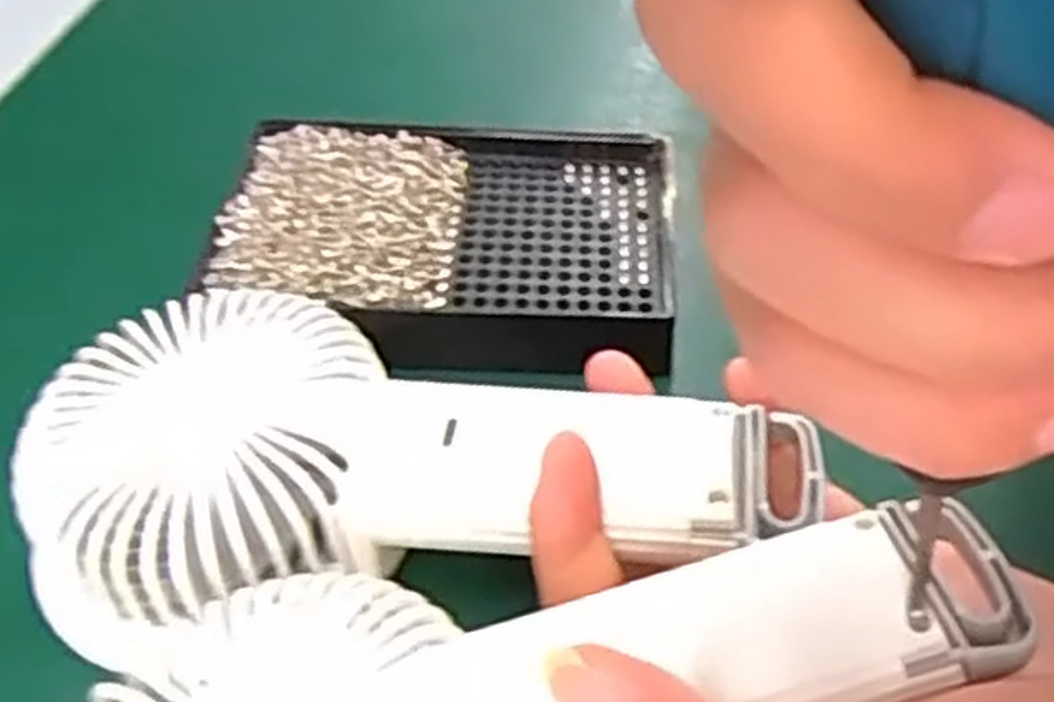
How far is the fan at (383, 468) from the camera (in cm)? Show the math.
Edge pixels: (26, 570), (806, 422)
True size ≈ 18.6 cm
Apparent size = √((806 - 26)² + (570 - 422)²) = 794 px
Focal length ≈ 1090 px
Depth = focal length × true size / apparent size = 1090 × 18.6 / 794 = 25.5 cm
